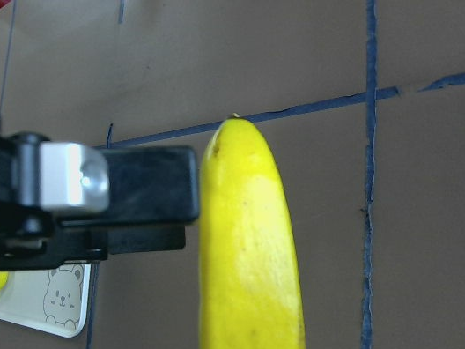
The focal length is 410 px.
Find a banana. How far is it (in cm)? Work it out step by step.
Pixel: (252, 322)
Edges: (199, 269), (297, 269)
Size in the image = 297 - 199 = 98 px
Actual size ≈ 2.8 cm
Depth = focal length * actual size / size in the image = 410 * 2.8 / 98 = 11.7 cm
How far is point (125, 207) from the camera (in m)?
0.124
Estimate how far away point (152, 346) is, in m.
0.518
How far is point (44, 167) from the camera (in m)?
0.110
